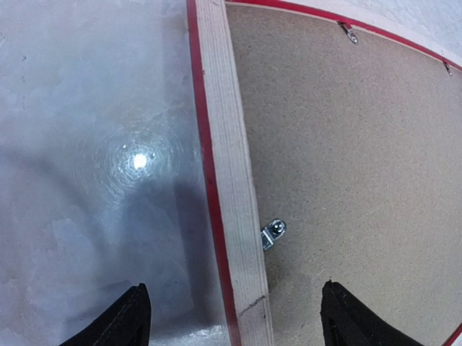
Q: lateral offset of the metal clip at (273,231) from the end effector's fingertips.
Right: 1.7 centimetres
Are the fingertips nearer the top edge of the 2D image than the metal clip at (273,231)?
No
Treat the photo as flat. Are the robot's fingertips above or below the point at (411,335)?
Above
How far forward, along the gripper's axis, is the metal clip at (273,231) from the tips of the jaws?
2.5 centimetres
